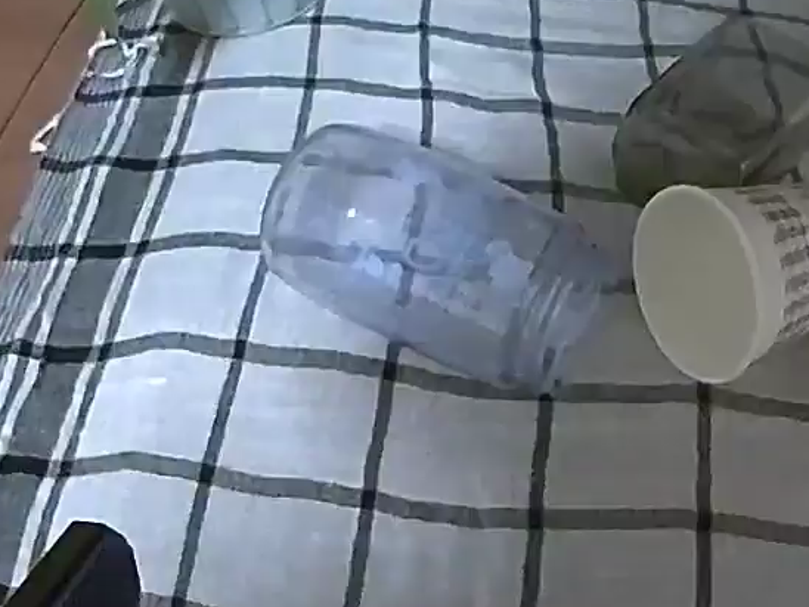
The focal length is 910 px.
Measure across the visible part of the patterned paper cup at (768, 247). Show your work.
Physical size ≈ 6.1 cm
Edge pixels: (768, 185), (770, 352)
Size in pixels = sqrt((770 - 768)^2 + (352 - 185)^2) = 167 px
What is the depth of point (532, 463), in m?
0.326
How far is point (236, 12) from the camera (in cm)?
45.7
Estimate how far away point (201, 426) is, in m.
0.328
